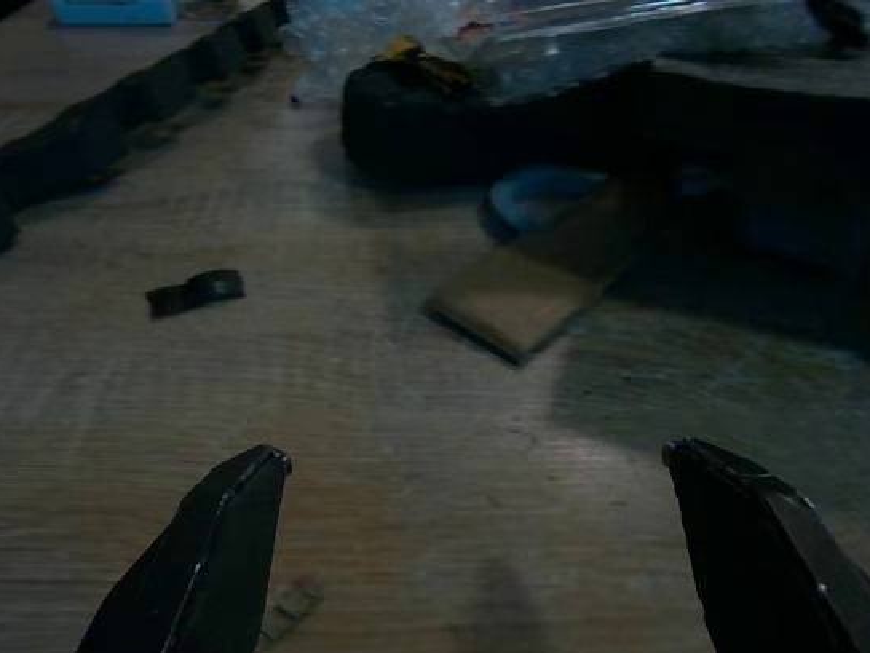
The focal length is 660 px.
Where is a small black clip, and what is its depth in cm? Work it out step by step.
Position in the image: (195, 289)
Edge pixels: (149, 304), (241, 279)
Size in pixels = √((241 - 149)² + (304 - 279)²) = 95 px
Actual size ≈ 2.9 cm
Distance from the camera = focal length · actual size / size in pixels = 660 · 2.9 / 95 = 20.1 cm
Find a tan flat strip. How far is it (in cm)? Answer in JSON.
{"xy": [532, 296], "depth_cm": 19.6}
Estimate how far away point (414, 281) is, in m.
0.211
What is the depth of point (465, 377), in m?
0.177
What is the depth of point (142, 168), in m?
0.273
